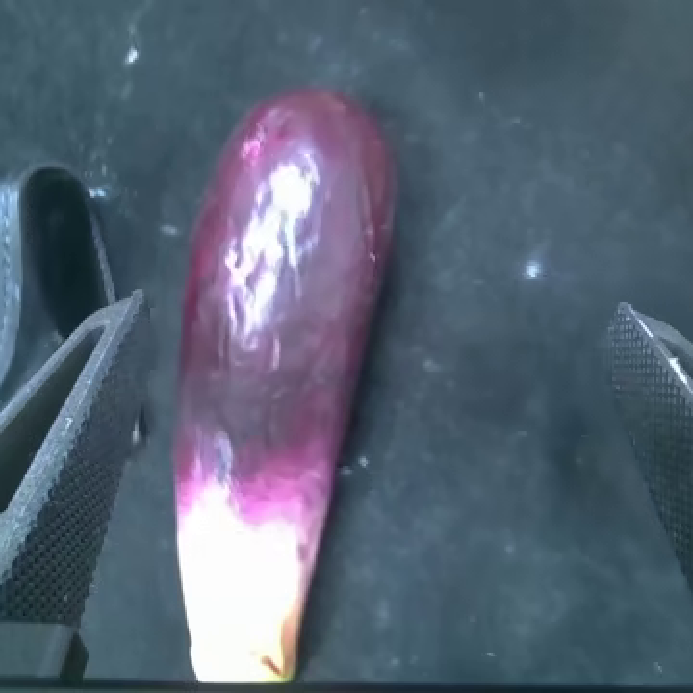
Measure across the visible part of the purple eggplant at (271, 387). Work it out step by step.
True size ≈ 4.0 cm
Edge pixels: (179, 369), (351, 403)
Size in the image = √((351 - 179)² + (403 - 369)²) = 175 px
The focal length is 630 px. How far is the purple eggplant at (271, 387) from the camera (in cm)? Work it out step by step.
Depth = focal length × true size / size in the image = 630 × 4.0 / 175 = 14.4 cm
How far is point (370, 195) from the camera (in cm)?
13.8
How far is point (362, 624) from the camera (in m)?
0.17
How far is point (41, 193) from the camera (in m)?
0.14
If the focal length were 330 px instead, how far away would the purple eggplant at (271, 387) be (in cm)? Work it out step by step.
Depth = focal length × true size / size in the image = 330 × 4.0 / 175 = 7.5 cm
